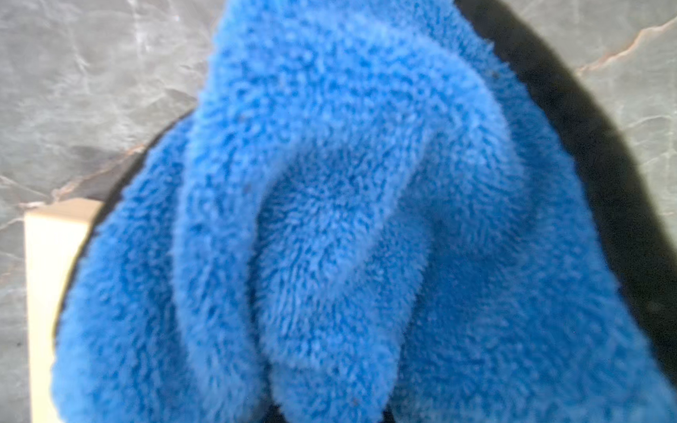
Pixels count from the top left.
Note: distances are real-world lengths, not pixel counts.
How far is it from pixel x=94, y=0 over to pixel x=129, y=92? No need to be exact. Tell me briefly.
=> Taking depth into account, pixel x=94, y=0 and pixel x=129, y=92 are 27mm apart.
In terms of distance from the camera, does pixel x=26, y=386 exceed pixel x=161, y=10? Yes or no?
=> yes
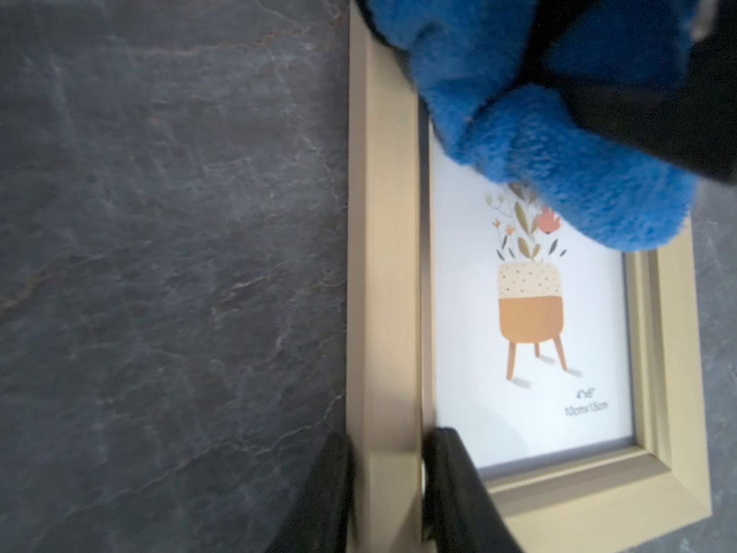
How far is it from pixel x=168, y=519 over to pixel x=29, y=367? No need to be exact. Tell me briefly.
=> Taking depth into account, pixel x=168, y=519 and pixel x=29, y=367 are 50mm apart.
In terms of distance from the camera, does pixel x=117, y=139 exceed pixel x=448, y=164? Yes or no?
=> no
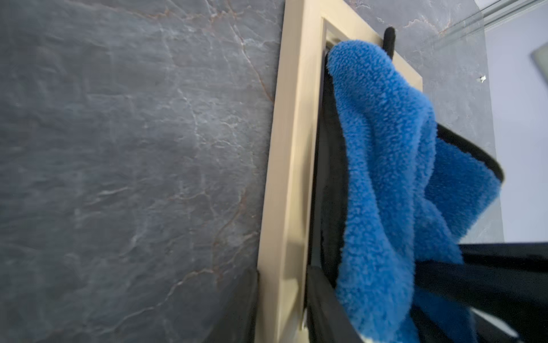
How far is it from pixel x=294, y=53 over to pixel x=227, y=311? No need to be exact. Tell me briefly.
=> Taking depth into account, pixel x=294, y=53 and pixel x=227, y=311 are 110mm apart.
